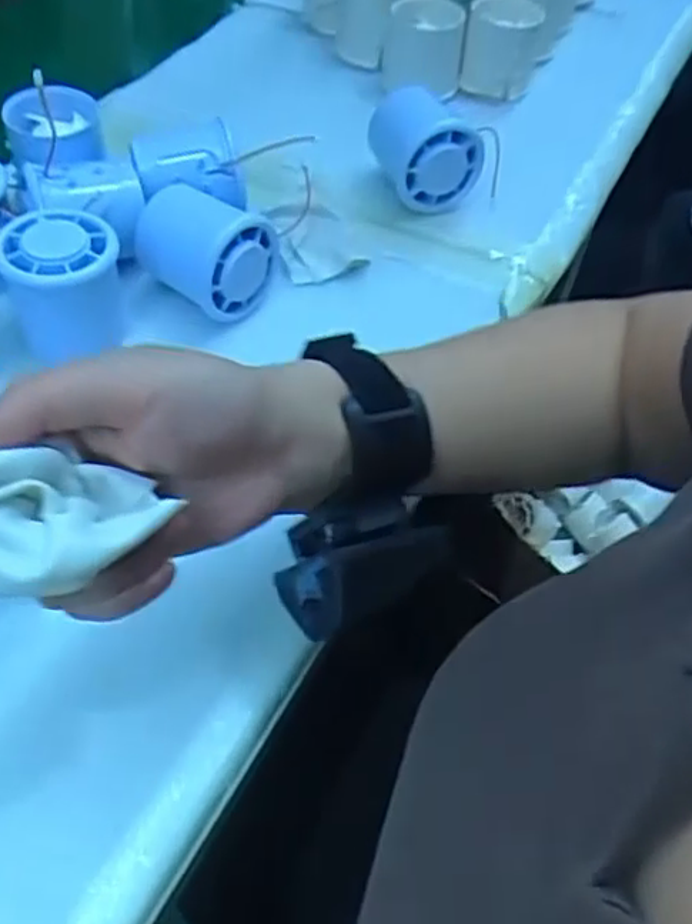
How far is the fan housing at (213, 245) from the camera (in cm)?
44.3
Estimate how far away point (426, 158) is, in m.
0.497
